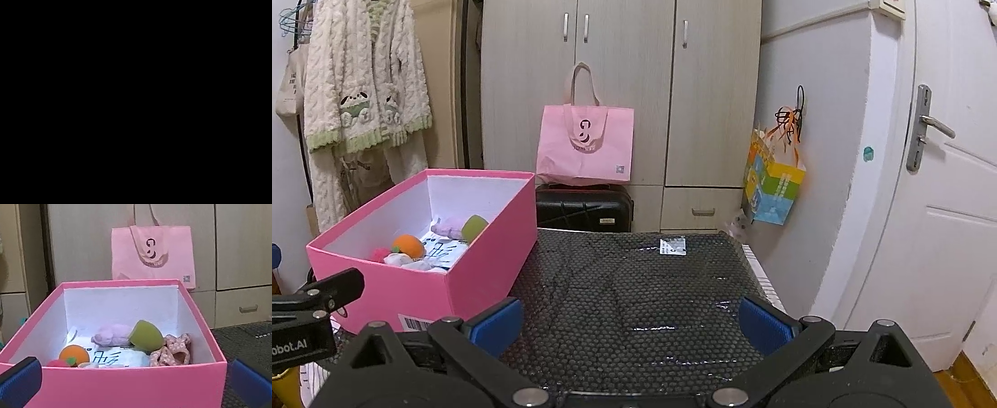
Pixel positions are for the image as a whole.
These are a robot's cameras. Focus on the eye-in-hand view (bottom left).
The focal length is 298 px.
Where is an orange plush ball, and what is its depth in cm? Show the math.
Position in the image: (73, 355)
Edge pixels: (63, 349), (87, 362)
Apparent span = √((87 - 63)² + (362 - 349)²) = 27 px
True span ≈ 3.7 cm
Depth = focal length · true span / apparent span = 298 · 3.7 / 27 = 40.8 cm
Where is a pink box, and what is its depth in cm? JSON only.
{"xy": [113, 395], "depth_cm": 23.6}
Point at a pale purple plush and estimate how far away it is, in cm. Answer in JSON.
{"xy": [110, 333], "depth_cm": 43.7}
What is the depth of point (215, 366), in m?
0.229
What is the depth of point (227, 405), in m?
0.336
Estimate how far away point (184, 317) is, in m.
0.449
